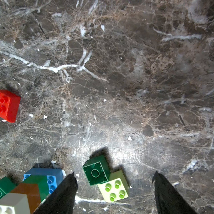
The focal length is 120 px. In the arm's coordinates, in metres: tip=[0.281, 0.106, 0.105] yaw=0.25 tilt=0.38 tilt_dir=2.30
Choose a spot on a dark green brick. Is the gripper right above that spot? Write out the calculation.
Dark green brick: at (96, 170)
Spot straight below the gripper: (125, 136)
Error right in the image ≈ -0.041 m
Error up in the image ≈ -0.044 m
Image right, in the arm's axes = (cos(yaw), sin(yaw)) = (cos(0.25), sin(0.25)) = (0.969, 0.247)
Image up, in the arm's axes = (-sin(yaw), cos(yaw)) = (-0.247, 0.969)
Move = error right × image right + error up × image up = -0.041 × (0.969, 0.247) + (-0.044) × (-0.247, 0.969) = (-0.029, -0.053) m
Goal = tip + move = (0.281, 0.106) + (-0.029, -0.053) = (0.252, 0.053) m
Distance to move = √((-0.029)² + (-0.053)²) = 0.060 m
Lined up (within 0.02 m)? 0.060 ≥ 0.02, so no
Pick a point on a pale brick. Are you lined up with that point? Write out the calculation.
Pale brick: at (113, 186)
Spot straight below the gripper: (125, 136)
Error right in the image ≈ -0.015 m
Error up in the image ≈ -0.068 m
Image right, in the arm's axes = (cos(yaw), sin(yaw)) = (cos(0.25), sin(0.25)) = (0.969, 0.247)
Image up, in the arm's axes = (-sin(yaw), cos(yaw)) = (-0.247, 0.969)
Move = error right × image right + error up × image up = -0.015 × (0.969, 0.247) + (-0.068) × (-0.247, 0.969) = (0.002, -0.070) m
Goal = tip + move = (0.281, 0.106) + (0.002, -0.070) = (0.283, 0.036) m
Distance to move = √(0.002² + (-0.070)²) = 0.070 m
Lined up (within 0.02 m)? 0.070 ≥ 0.02, so no
